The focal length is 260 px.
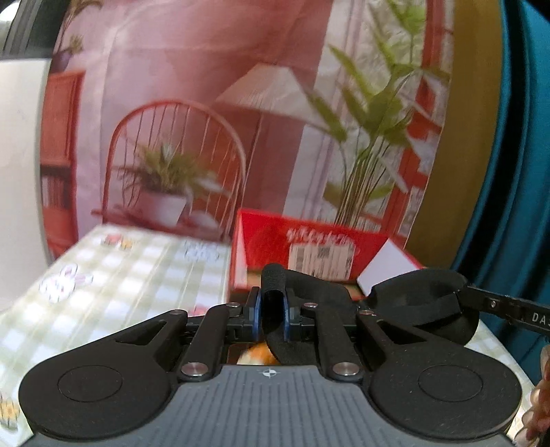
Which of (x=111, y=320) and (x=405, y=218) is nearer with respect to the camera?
(x=111, y=320)

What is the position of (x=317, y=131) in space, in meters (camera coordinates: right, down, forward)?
(0.135, -0.254, 0.628)

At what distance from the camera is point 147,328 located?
0.256 ft

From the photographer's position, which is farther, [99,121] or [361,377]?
[99,121]

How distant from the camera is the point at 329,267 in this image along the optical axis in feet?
1.657

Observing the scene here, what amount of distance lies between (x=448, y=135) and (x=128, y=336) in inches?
34.93

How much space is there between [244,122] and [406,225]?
55.6 cm

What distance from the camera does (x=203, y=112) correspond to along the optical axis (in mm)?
600

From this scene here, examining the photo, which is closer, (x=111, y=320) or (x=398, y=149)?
(x=111, y=320)

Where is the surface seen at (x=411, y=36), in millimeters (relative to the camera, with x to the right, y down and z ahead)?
(408, -537, 479)

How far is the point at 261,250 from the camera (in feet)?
1.610

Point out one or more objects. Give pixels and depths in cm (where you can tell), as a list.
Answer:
- open red cardboard box (309, 248): 49.0 cm
- black mask (426, 303)
- green-and-white checked cloth (130, 275): 42.5 cm

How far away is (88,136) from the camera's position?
23.51 inches

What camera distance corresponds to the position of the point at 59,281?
1.141ft

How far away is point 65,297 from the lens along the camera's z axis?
0.322m

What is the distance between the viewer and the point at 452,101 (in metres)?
0.577

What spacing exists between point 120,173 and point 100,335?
511mm

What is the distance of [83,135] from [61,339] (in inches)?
24.17
